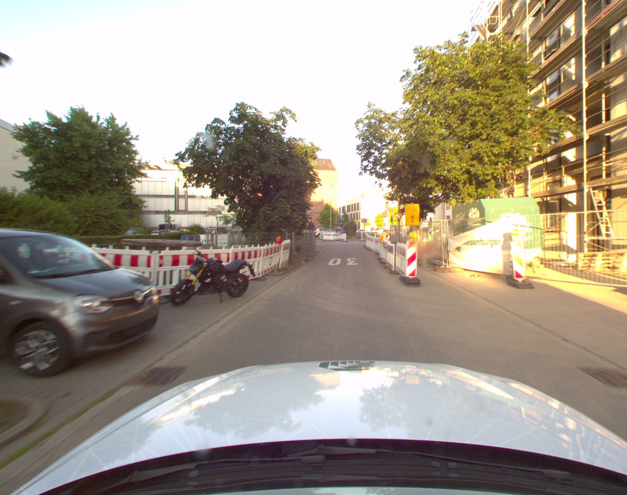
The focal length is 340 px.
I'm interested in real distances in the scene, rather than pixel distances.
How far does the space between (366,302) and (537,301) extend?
12.1 feet

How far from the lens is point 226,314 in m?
6.80

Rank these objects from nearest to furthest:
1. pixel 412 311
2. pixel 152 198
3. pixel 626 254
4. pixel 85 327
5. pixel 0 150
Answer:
pixel 85 327
pixel 412 311
pixel 626 254
pixel 0 150
pixel 152 198

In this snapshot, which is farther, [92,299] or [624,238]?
[624,238]

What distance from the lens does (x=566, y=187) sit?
13.6 metres

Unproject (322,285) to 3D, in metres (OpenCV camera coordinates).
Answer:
(0.31, 1.08, 10.01)

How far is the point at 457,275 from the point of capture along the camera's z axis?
11426 millimetres

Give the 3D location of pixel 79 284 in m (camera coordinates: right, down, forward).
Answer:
(-2.64, 0.41, 4.17)

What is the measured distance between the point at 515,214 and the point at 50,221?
52.8 ft

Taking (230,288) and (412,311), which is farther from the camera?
(230,288)

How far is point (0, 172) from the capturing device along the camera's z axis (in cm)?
4718

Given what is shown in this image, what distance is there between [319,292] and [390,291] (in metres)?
1.80

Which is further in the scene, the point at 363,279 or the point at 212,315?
the point at 363,279

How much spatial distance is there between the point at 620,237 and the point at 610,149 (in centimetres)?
389

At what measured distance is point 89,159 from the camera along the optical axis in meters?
26.6

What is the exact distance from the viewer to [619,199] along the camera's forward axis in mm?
12063

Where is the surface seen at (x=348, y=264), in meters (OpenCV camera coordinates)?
(1.68, 0.77, 15.86)

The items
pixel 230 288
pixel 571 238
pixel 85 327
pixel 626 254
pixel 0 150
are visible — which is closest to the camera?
pixel 85 327

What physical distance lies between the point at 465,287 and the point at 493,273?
3127 millimetres

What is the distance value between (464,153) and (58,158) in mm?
27902

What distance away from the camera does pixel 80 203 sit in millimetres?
23566

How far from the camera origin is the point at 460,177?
14.0 m

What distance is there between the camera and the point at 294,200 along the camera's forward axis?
1626 centimetres
